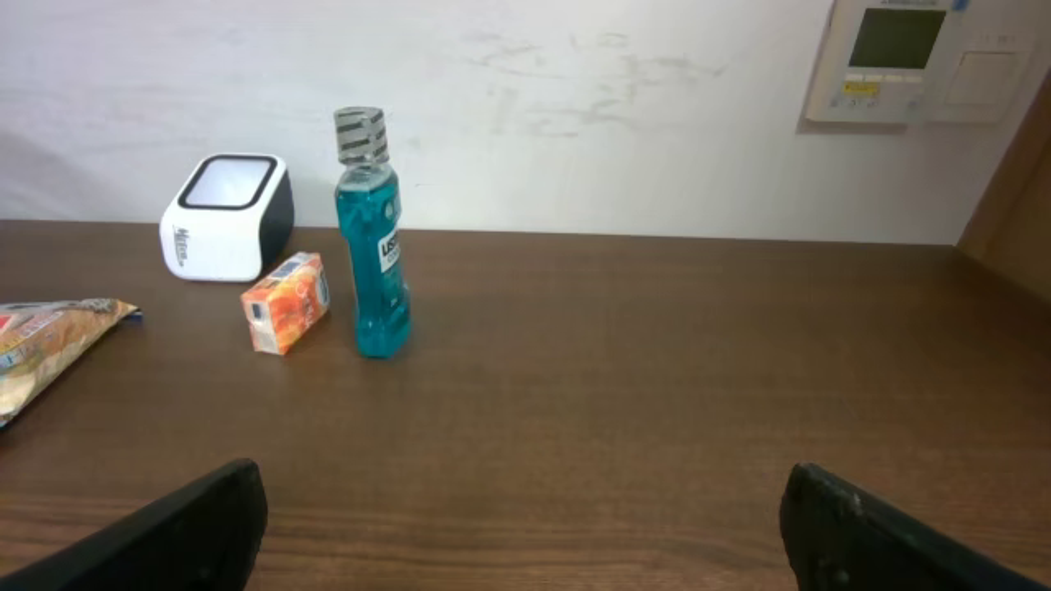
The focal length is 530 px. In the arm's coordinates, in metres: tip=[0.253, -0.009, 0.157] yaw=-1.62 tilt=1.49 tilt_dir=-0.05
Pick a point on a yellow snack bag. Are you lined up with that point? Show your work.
Yellow snack bag: pixel (50, 330)
Spot straight below the gripper: below the picture
Gap right in the picture ≈ -0.321 m
Gap up in the picture ≈ 0.236 m
Picture right, in the arm's axes = (cos(yaw), sin(yaw)) = (cos(-1.62), sin(-1.62)) = (-0.049, -0.999)
Picture up, in the arm's axes = (-sin(yaw), cos(yaw)) = (0.999, -0.049)
Move = gap right × picture right + gap up × picture up = -0.321 × (-0.049, -0.999) + 0.236 × (0.999, -0.049) = (0.251, 0.309) m
Goal = tip + move = (0.253, -0.009) + (0.251, 0.309) = (0.504, 0.300) m
Length of the move = √(0.251² + 0.309²) = 0.398 m
Lined up (within 0.02 m)? 0.398 ≥ 0.02, so no
